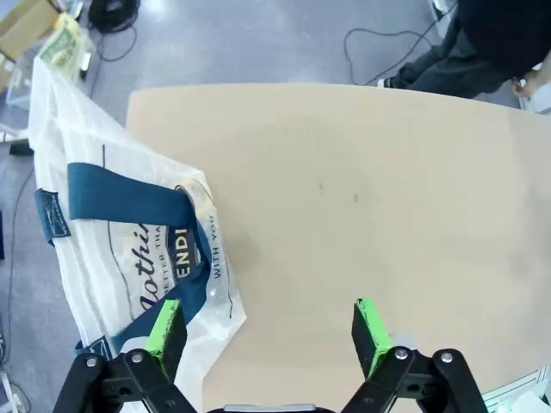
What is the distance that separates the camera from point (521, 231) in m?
0.51

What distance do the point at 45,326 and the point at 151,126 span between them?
1.46 metres

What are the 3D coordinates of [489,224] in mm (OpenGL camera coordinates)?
(429, -21, -502)

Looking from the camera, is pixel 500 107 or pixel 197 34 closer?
pixel 500 107

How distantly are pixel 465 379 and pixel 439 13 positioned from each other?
1.99 m

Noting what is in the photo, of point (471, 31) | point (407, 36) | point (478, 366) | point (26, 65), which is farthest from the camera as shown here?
point (407, 36)

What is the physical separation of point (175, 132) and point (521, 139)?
0.73 m

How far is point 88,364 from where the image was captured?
8.0cm

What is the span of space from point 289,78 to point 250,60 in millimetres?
217

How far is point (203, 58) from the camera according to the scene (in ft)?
4.58

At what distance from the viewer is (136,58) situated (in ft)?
4.53

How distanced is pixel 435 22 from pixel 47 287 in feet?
8.68

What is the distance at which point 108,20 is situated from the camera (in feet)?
4.49

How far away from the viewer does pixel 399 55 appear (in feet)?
4.79

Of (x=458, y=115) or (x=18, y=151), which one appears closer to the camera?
(x=458, y=115)

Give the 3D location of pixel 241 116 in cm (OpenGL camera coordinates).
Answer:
(-4.5, 16.0, -49.9)

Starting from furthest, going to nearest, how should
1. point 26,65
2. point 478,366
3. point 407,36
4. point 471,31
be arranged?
point 407,36, point 26,65, point 471,31, point 478,366

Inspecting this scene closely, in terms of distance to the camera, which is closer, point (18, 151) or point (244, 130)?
point (244, 130)

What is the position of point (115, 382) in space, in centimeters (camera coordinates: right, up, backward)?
(-4.9, -5.4, -8.1)

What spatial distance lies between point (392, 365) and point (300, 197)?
0.41m

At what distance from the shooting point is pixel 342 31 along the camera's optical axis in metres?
1.46

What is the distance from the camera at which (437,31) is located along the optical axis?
1.49 meters

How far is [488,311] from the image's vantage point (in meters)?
0.48
